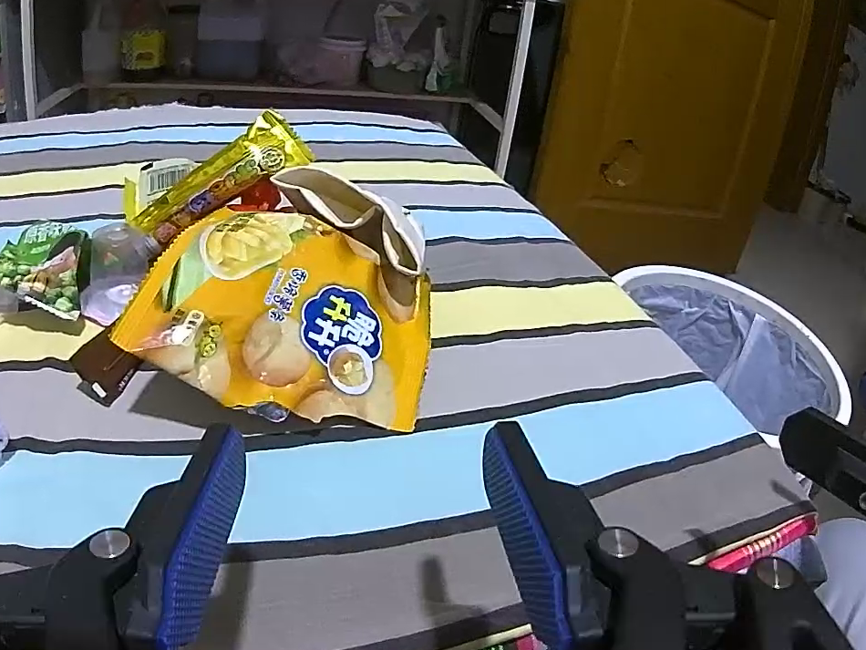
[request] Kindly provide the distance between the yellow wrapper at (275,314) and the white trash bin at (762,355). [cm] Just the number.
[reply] 47.0
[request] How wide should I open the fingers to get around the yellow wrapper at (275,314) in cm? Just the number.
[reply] 12.0
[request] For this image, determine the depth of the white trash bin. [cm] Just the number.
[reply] 43.6
